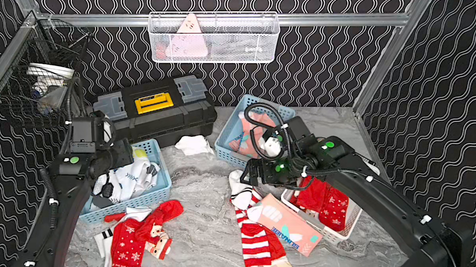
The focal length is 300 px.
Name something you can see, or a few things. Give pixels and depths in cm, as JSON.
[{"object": "pink triangle card", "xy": [188, 42], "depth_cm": 88.2}]
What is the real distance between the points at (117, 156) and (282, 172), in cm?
39.3
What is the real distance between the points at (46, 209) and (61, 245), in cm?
6.4
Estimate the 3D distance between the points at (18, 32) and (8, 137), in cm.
31.6
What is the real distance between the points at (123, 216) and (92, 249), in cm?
12.9
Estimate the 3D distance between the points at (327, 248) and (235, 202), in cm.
29.7
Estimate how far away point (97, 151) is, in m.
0.65
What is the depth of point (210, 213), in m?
0.94
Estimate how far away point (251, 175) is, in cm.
70.6
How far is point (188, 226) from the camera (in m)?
0.91
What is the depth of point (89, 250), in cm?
86.8
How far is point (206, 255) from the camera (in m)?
0.86
